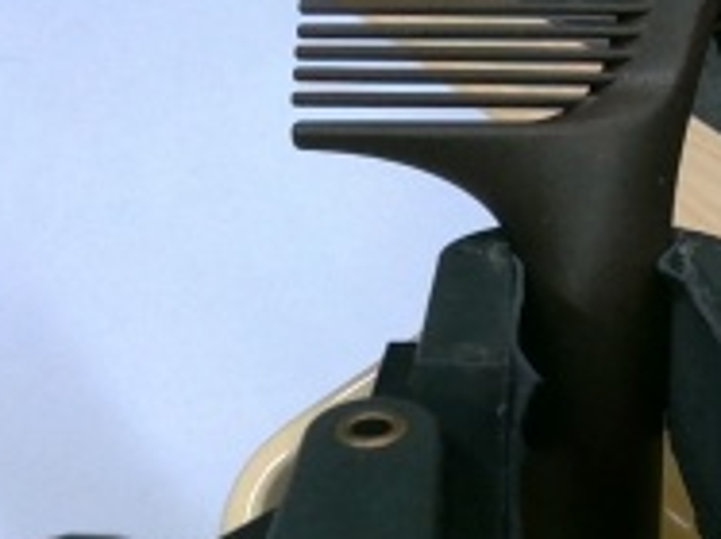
camera-to-point at 576,125 distance	0.09 meters
camera depth of the point at 121,344	0.26 meters
viewer distance to the single dark comb located at 611,155	0.09 meters
viewer distance to the point at 576,109	0.09 meters
camera range to the point at 422,359	0.08 meters
